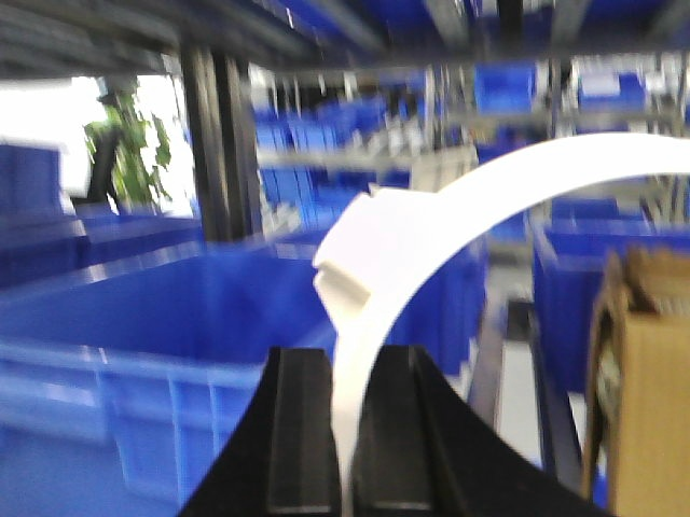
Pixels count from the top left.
Operator: is the point at (88, 318) nearer to camera compared to the point at (562, 369)
(A) No (B) Yes
Robot: (B)
Operator: What's the distance from my viewpoint to the point at (483, 396)?
(A) 24 in (B) 43 in (C) 137 in (D) 77 in
Robot: (A)
Operator: Give the depth of the point at (234, 501) relative to the camera.
(A) 3 in (B) 4 in
Robot: (A)
Operator: I'd like the distance from the camera to the point at (236, 332).
(A) 19 in (B) 12 in (C) 30 in (D) 7 in
Robot: (C)
Operator: The point at (35, 501): less than 20 in from camera?
(A) Yes (B) No
Robot: (A)
Operator: If I drew a straight line from the point at (562, 369) to the point at (234, 501), how long would it be?
(A) 58 in (B) 27 in
Robot: (B)
